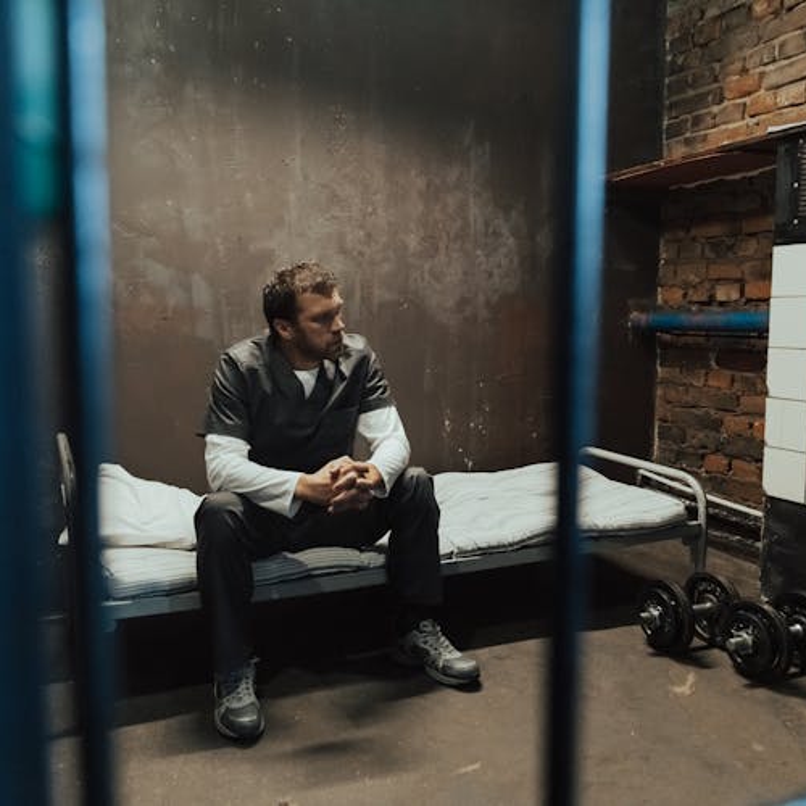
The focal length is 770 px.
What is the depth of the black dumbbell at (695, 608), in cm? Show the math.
Edges: (641, 599), (737, 599)
Real size: about 27.0 cm
Apparent size = 737 - 641 = 96 px
Depth = focal length * real size / apparent size = 770 * 27.0 / 96 = 216.6 cm
